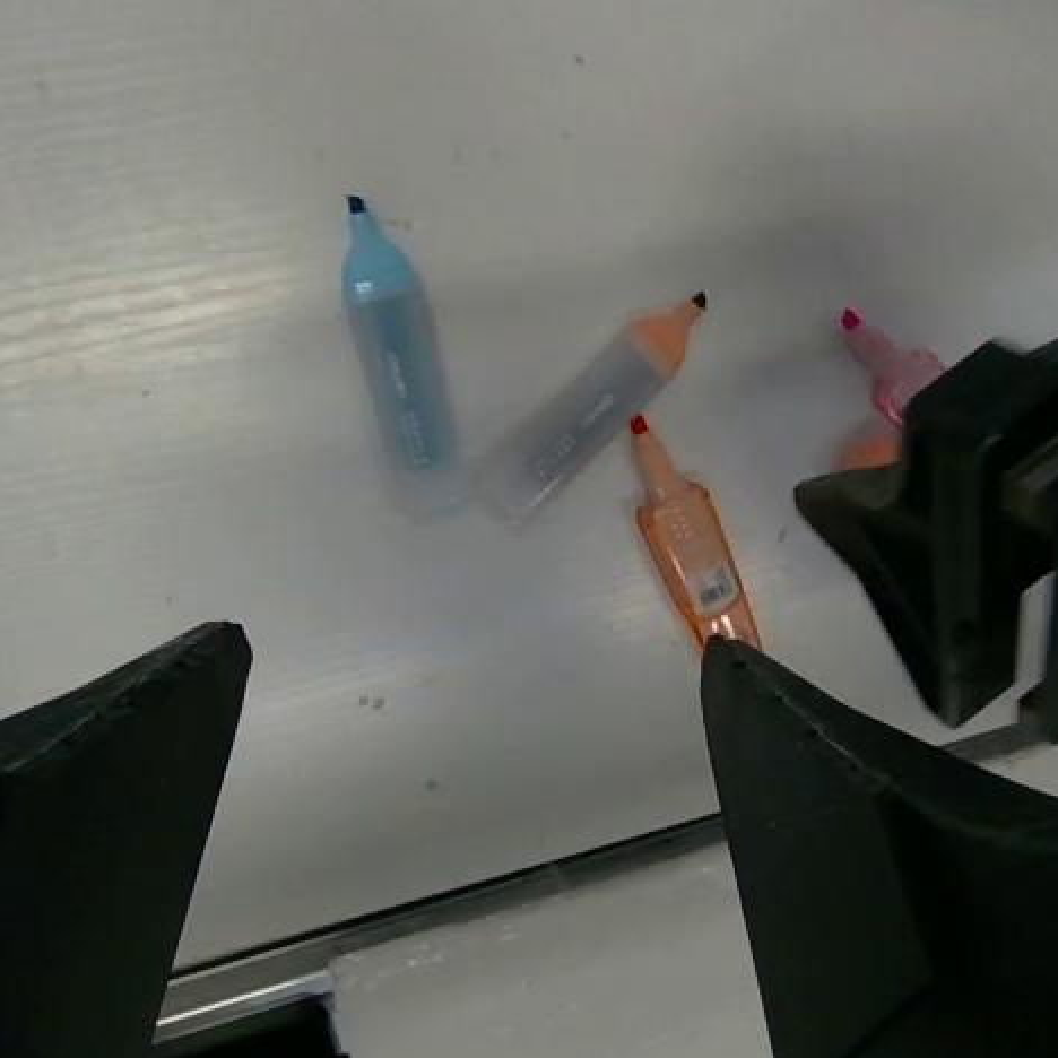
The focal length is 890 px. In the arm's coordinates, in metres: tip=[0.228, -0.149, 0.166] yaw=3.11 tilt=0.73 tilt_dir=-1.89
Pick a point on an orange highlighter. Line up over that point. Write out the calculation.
Orange highlighter: pixel (677, 518)
Going straight down, the gripper lands at: (372, 514)
Offset right in the image ≈ 0.105 m
Offset up in the image ≈ -0.003 m
Image right, in the arm's axes = (cos(yaw), sin(yaw)) = (cos(3.11), sin(3.11)) = (-1.000, 0.032)
Image up, in the arm's axes = (-sin(yaw), cos(yaw)) = (-0.032, -1.000)
Move = offset right × image right + offset up × image up = 0.105 × (-1.000, 0.032) + (-0.003) × (-0.032, -1.000) = (-0.105, 0.006) m
Goal = tip + move = (0.228, -0.149) + (-0.105, 0.006) = (0.123, -0.143) m
Length of the move = √((-0.105)² + 0.006²) = 0.105 m
Lined up to begin with (within 0.02 m)? 0.105 ≥ 0.02, so no
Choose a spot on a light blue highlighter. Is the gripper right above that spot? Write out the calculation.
Light blue highlighter: pixel (392, 317)
Going straight down, the gripper lands at: (372, 514)
Offset right in the image ≈ 0.006 m
Offset up in the image ≈ 0.063 m
Image right, in the arm's axes = (cos(yaw), sin(yaw)) = (cos(3.11), sin(3.11)) = (-1.000, 0.032)
Image up, in the arm's axes = (-sin(yaw), cos(yaw)) = (-0.032, -1.000)
Move = offset right × image right + offset up × image up = 0.006 × (-1.000, 0.032) + 0.063 × (-0.032, -1.000) = (-0.008, -0.063) m
Goal = tip + move = (0.228, -0.149) + (-0.008, -0.063) = (0.220, -0.212) m
Length of the move = √((-0.008)² + (-0.063)²) = 0.064 m
Lined up (within 0.02 m)? 0.064 ≥ 0.02, so no
